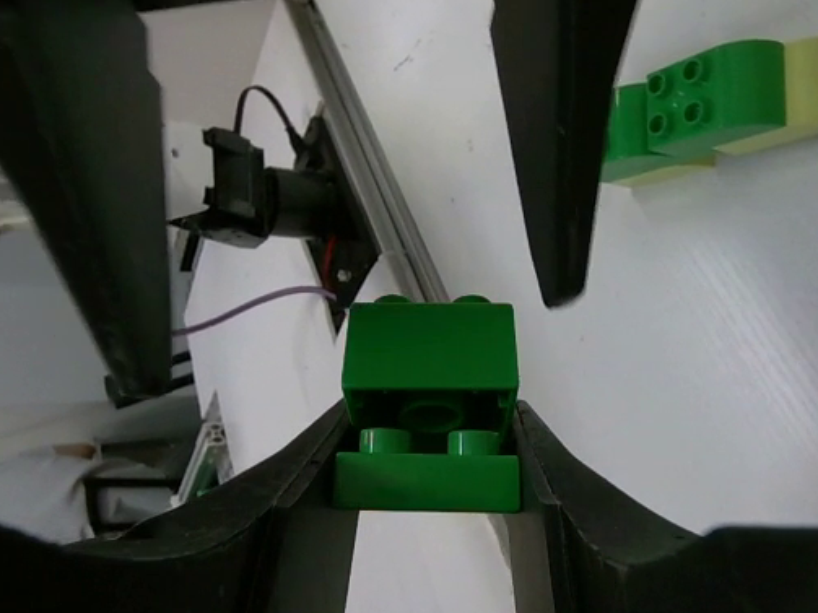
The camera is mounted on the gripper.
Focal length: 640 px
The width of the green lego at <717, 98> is 3 cm.
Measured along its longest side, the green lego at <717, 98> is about 5 cm.
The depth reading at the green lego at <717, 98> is 23 cm.
